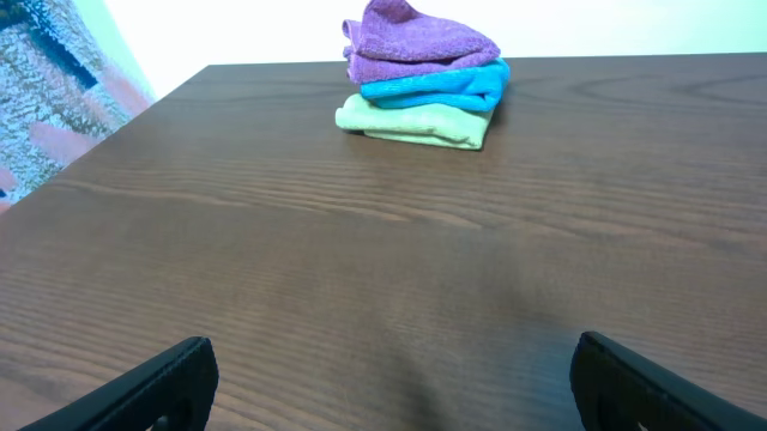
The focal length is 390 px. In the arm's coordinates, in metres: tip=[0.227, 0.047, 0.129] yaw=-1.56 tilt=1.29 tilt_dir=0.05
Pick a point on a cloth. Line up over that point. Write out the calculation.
Cloth: at (433, 125)
Going straight down, the gripper lands: below the image
Offset right in the image: about 0.033 m
Offset up in the image: about 0.298 m
Image right, in the arm's axes = (cos(yaw), sin(yaw)) = (cos(-1.56), sin(-1.56)) = (0.011, -1.000)
Image up, in the arm's axes = (-sin(yaw), cos(yaw)) = (1.000, 0.011)
Move = offset right * image right + offset up * image up = 0.033 * (0.011, -1.000) + 0.298 * (1.000, 0.011) = (0.298, -0.030) m
Target = tip + move = (0.227, 0.047) + (0.298, -0.030) = (0.525, 0.017) m
Length of the move = sqrt(0.298^2 + (-0.030)^2) = 0.300 m
Lined up already (within 0.02 m)? 0.300 >= 0.02, so no
